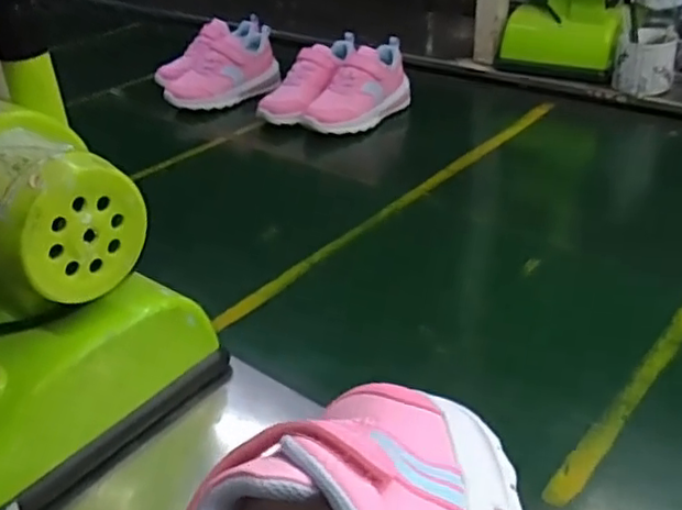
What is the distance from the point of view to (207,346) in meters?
0.569

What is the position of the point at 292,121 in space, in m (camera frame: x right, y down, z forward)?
(-0.073, -0.200, 1.062)

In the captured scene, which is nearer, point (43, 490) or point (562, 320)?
point (43, 490)

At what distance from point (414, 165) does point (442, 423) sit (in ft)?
3.356

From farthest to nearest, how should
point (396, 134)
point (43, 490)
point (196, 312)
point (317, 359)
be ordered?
point (396, 134), point (317, 359), point (196, 312), point (43, 490)

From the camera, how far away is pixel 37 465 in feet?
1.569

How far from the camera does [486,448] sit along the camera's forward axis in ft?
0.905

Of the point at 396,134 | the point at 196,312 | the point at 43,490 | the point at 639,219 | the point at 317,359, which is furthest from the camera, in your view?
the point at 396,134

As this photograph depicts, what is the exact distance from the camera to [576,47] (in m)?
1.103

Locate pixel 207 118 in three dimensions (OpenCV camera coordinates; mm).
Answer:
(-219, -225, 1167)

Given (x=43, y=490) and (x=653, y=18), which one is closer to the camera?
(x=43, y=490)

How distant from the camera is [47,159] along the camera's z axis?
45.5 centimetres

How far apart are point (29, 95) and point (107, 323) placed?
17.6cm

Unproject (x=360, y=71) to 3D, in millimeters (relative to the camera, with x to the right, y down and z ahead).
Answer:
(28, -270, 1047)

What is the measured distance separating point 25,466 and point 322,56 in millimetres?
791

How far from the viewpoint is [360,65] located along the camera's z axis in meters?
1.048

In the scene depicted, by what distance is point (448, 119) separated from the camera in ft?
4.133

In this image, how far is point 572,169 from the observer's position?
1107 mm

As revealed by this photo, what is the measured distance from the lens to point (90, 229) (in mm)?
476

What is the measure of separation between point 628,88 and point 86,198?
853 mm

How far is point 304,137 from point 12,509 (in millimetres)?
708

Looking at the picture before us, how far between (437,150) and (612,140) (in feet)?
1.040
